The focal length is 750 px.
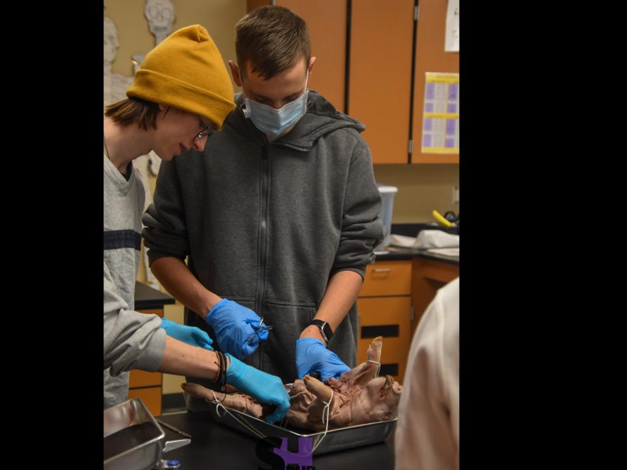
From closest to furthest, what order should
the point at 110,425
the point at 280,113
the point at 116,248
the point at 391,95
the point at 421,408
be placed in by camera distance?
the point at 421,408 → the point at 110,425 → the point at 116,248 → the point at 280,113 → the point at 391,95

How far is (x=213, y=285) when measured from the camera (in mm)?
1904

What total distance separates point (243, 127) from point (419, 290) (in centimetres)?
251

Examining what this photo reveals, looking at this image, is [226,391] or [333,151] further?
[333,151]

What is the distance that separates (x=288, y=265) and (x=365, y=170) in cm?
34

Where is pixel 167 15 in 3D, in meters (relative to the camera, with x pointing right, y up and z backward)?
(-0.84, 1.26, -4.24)

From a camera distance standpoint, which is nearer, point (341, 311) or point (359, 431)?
point (359, 431)

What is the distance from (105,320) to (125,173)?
356 mm

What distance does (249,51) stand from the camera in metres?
1.75

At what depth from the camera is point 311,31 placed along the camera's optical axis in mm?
4227

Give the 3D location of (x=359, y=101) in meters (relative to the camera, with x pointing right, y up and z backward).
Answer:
(0.27, 0.79, -4.44)

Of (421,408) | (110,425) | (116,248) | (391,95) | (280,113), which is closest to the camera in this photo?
(421,408)

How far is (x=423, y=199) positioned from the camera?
5.02 metres

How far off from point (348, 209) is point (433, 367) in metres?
1.21

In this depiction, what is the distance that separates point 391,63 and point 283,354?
9.70 ft

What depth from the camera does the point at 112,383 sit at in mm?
1412

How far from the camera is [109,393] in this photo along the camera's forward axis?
140 cm

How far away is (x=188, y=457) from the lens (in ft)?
4.37

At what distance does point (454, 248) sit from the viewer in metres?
4.34

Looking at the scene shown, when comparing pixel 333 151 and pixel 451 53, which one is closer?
pixel 333 151

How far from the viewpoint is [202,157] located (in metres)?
1.91

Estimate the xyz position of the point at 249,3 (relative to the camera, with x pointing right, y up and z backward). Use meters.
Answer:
(-0.38, 1.37, -4.40)

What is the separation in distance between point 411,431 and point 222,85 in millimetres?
836
